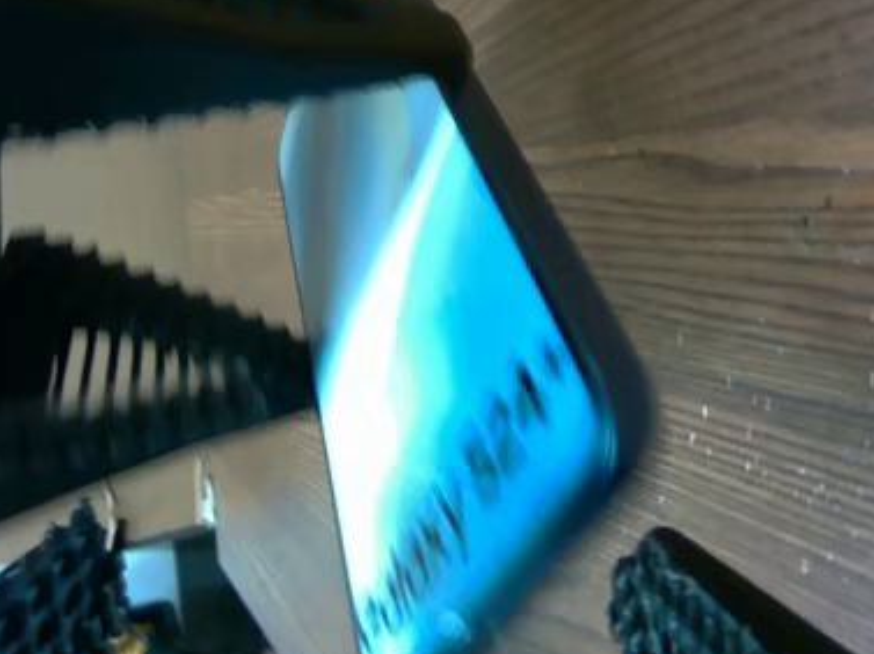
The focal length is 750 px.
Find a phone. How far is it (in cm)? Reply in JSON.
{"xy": [485, 404], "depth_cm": 9.7}
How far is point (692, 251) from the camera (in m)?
0.23
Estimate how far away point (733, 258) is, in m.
0.21
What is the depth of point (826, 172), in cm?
18.7
